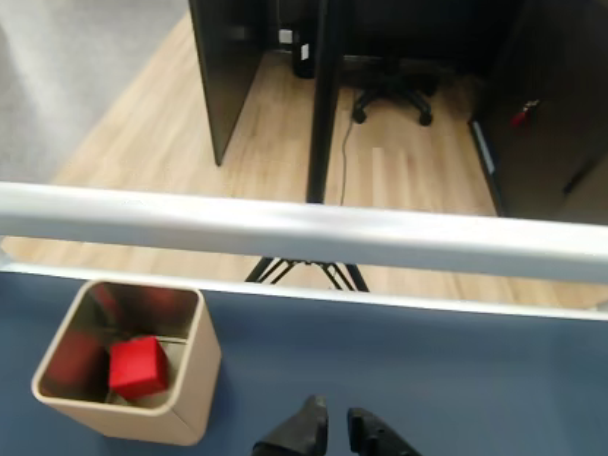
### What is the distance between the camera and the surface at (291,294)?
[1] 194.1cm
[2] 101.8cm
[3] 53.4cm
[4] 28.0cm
[4] 28.0cm

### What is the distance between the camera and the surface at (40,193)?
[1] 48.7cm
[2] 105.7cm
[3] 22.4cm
[3] 22.4cm

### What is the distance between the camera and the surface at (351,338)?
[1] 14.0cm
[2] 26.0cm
[2] 26.0cm

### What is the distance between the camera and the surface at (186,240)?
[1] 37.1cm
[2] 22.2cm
[2] 22.2cm

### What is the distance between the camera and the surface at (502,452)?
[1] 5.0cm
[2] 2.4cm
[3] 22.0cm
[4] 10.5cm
[3] 22.0cm

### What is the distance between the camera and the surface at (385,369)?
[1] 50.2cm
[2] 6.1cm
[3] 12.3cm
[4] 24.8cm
[4] 24.8cm

